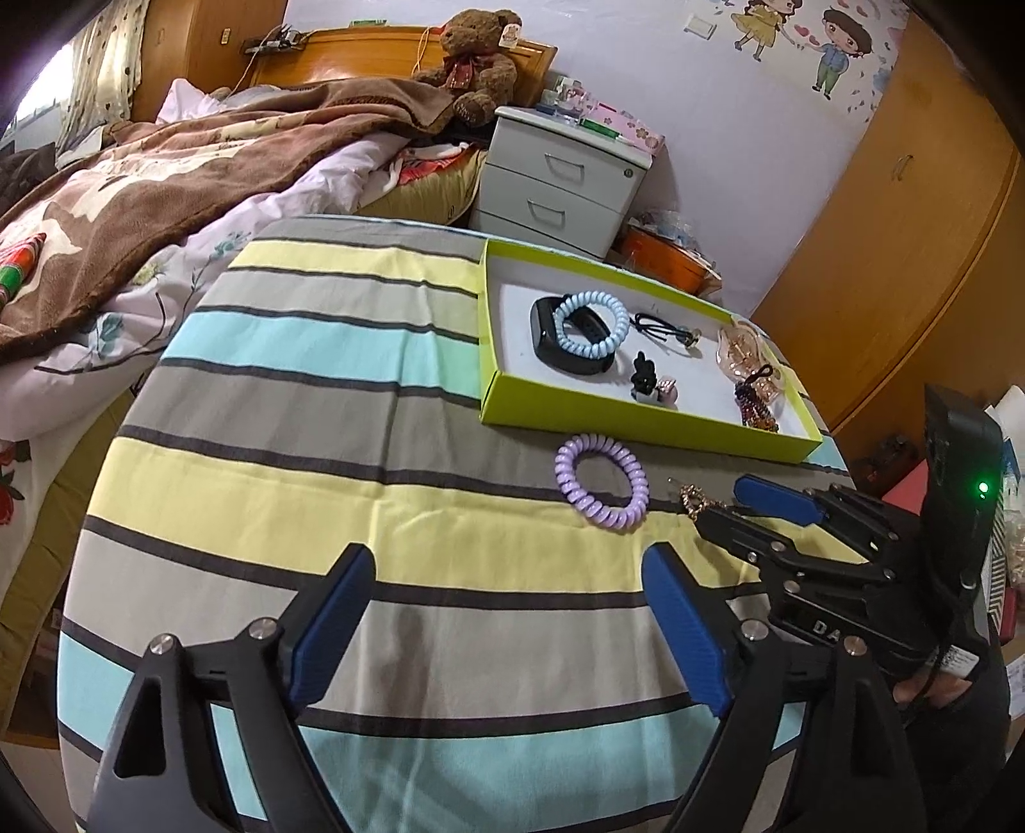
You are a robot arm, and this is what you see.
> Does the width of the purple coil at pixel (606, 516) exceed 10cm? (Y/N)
N
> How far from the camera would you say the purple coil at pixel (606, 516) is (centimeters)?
It's roughly 17.8cm from the lens.
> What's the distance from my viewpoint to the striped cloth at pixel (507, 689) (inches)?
It's 5.0in away.
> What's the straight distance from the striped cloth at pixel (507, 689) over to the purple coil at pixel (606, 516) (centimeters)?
Around 9.0cm.
